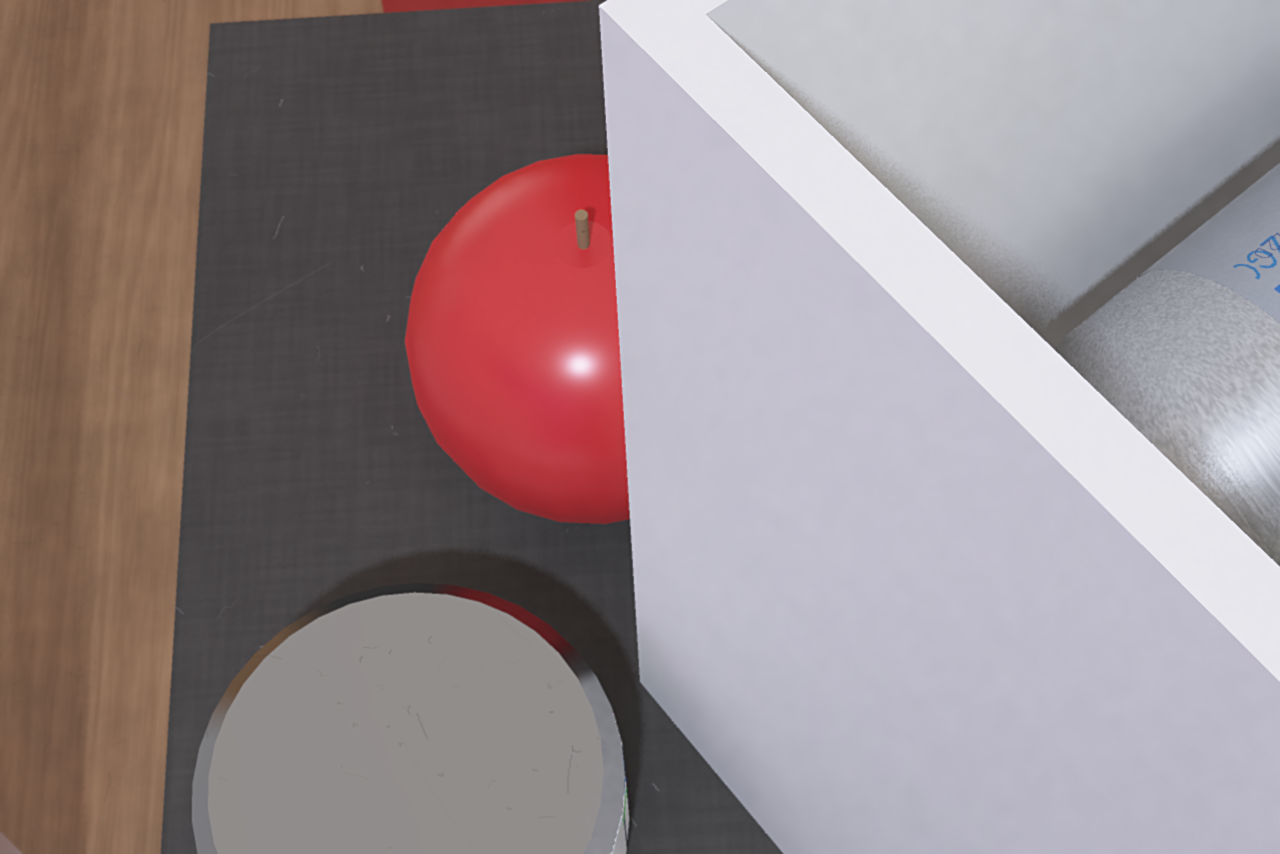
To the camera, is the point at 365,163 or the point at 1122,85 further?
the point at 365,163

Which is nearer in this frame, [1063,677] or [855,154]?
[1063,677]

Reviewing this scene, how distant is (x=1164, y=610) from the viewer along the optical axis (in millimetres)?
207

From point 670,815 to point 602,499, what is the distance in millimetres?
68

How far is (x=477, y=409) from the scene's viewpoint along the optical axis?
402 millimetres

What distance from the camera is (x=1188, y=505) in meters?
0.205

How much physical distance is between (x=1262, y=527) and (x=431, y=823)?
16.3 cm

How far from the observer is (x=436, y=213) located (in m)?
0.492

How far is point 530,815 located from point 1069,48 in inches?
6.88

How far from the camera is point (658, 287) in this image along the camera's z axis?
10.95 inches

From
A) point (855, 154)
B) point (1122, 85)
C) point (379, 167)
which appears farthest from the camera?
point (379, 167)

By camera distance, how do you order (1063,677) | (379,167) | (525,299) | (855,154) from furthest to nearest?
(379,167)
(525,299)
(855,154)
(1063,677)

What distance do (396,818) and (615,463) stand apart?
0.269 ft

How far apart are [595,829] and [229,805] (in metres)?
0.071

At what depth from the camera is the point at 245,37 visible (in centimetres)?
52.1

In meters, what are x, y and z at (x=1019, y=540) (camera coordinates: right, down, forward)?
(0.043, 0.013, 0.227)

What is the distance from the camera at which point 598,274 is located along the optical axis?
395 millimetres

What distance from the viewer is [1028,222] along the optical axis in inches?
14.04

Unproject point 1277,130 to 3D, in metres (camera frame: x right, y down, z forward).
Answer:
(0.132, -0.061, 0.411)

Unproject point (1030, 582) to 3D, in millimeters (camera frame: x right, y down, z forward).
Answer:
(45, 18, 231)

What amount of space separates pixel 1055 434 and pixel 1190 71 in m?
0.168

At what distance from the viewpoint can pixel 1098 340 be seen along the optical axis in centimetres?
35.6

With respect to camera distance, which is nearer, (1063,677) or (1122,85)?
(1063,677)
